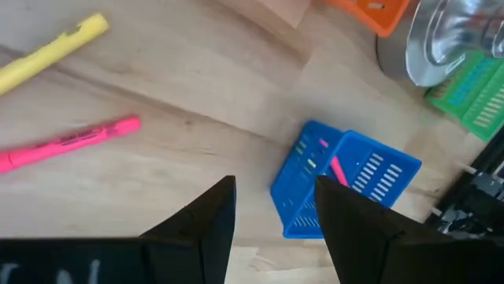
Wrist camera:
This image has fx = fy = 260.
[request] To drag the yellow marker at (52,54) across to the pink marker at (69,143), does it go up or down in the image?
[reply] Down.
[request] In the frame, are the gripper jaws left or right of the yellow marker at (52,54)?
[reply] Right.
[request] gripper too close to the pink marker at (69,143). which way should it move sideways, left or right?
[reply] Right.
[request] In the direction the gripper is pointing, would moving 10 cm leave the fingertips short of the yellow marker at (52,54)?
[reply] No.
